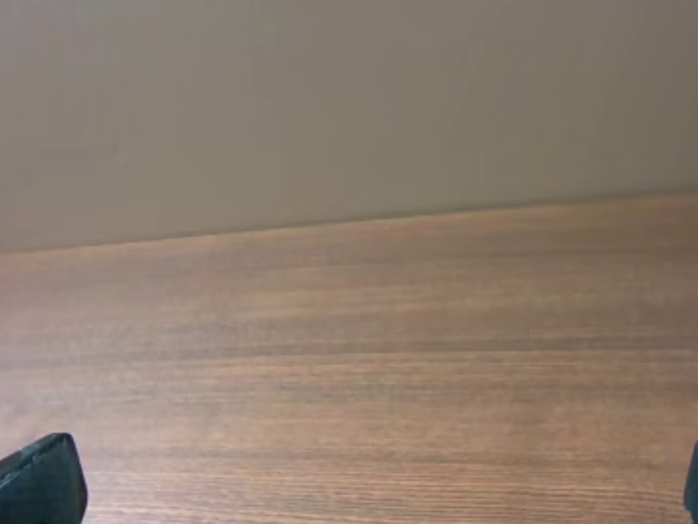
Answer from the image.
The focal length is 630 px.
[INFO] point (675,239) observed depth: 0.49 m
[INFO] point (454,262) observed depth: 0.54 m
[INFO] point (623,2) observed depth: 0.49 m
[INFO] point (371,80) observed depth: 0.58 m
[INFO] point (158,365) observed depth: 0.50 m
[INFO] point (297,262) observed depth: 0.60 m
